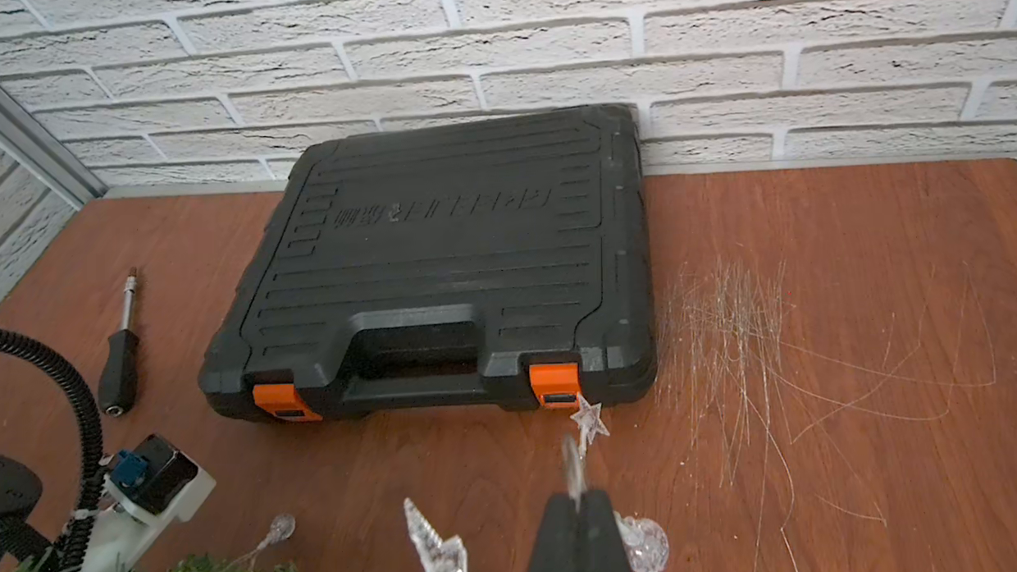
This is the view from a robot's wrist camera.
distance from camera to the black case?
about 47.1 cm
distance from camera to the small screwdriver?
about 52.5 cm
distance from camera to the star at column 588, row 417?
about 42.5 cm
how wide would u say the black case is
about 35.9 cm
